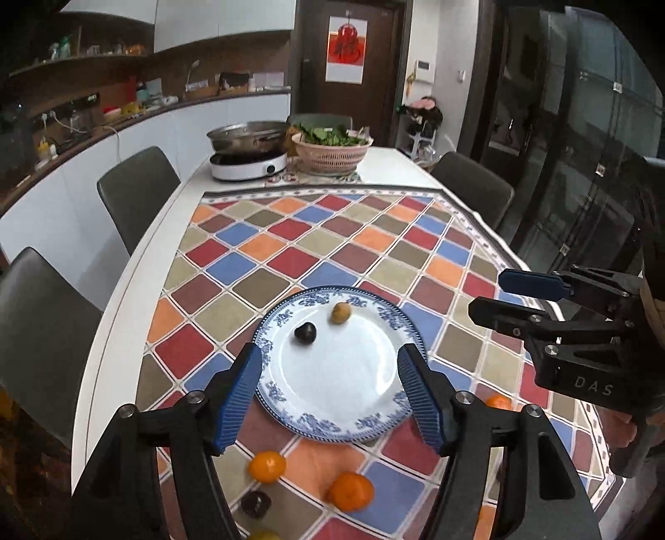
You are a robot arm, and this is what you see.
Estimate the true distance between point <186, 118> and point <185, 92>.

Roughly 30.2 centimetres

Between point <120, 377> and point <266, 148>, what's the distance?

Roughly 65.1 centimetres

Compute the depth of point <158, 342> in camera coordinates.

Roughly 29.4 centimetres

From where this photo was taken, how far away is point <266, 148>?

Roughly 63.5 centimetres

